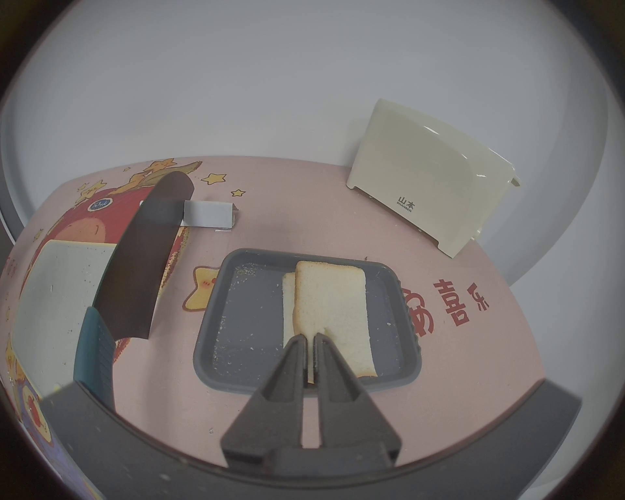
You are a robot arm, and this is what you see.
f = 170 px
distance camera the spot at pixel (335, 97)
0.259 m.
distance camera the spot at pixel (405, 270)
0.184 m.
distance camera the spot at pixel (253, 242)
0.169 m.
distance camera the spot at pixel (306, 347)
0.081 m.
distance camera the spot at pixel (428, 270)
0.191 m.
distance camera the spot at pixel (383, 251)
0.198 m.
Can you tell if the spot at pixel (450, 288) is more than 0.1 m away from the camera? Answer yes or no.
Yes.
